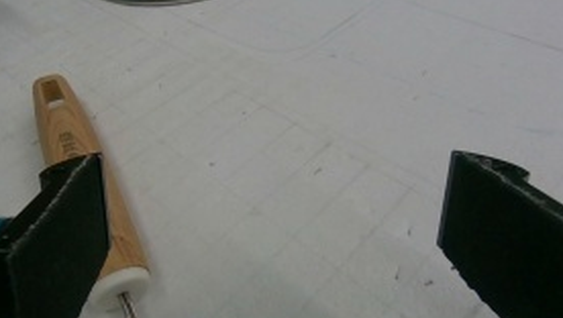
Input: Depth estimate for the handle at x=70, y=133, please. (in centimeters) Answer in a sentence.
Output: I'd say 17.1 centimetres.
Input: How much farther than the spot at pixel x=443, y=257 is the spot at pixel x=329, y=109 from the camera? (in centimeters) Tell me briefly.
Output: Something like 5.5 centimetres.
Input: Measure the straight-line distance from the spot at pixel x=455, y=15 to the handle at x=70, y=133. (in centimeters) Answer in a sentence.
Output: That's roughly 22.4 centimetres.
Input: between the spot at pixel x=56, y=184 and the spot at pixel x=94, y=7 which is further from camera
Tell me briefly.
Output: The spot at pixel x=94, y=7.
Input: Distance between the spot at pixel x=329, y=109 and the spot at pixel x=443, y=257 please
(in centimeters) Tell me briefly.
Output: Estimated: 8.6 centimetres.
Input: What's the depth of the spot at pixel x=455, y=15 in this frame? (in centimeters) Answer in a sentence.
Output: It's 27.1 centimetres away.
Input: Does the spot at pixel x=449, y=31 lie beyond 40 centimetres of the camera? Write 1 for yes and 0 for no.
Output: 0
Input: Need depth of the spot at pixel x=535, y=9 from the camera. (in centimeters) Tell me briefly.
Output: 27.5 centimetres, roughly.
